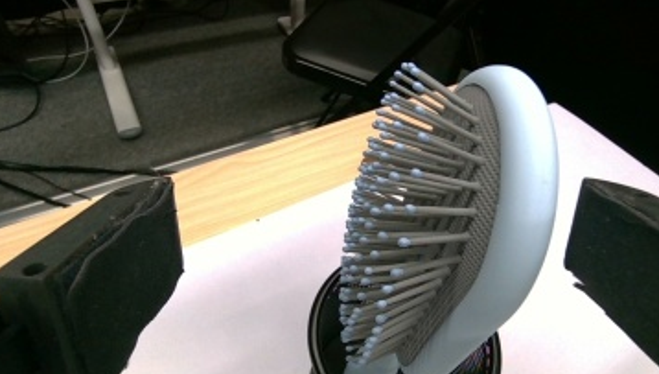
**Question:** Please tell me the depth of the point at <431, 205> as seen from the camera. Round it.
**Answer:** Roughly 0.10 m

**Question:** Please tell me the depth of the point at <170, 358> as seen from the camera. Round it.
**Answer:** Roughly 0.26 m

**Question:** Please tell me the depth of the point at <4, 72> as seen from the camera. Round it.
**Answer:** Roughly 1.40 m

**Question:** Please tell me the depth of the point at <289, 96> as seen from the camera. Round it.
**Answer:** Roughly 1.46 m

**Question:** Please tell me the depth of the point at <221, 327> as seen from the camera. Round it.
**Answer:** Roughly 0.28 m

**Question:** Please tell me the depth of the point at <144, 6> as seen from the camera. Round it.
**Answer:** Roughly 1.75 m

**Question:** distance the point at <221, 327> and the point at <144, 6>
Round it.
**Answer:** Roughly 1.86 m

